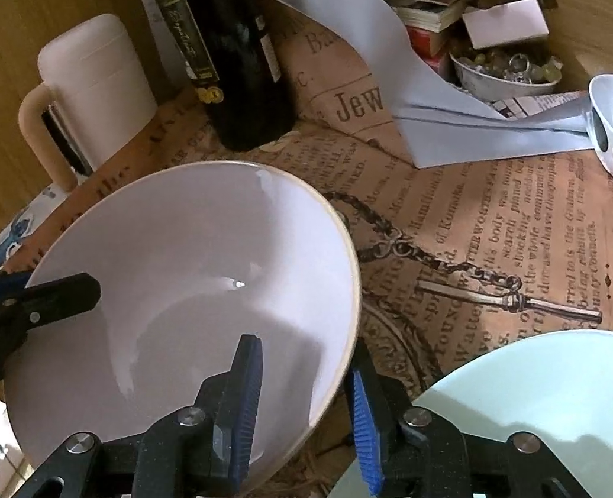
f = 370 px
Q: Estimate how far from the lens the sloping pale blue sheet seen at (384, 45) is.
A: About 9.7 inches
Q: How far would I have to move to get from the surface at (208, 236) to the pale green plate seen at (573, 430) in a straight line?
A: About 7.5 inches
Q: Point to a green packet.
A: Not in view
Q: What depth would a depth sensor at the camera report for the surface at (449, 136)?
A: About 9.9 inches
Q: Determine whether the surface at (105, 149) is positioned farther from the camera than the surface at (114, 370). Return a boolean.
A: True
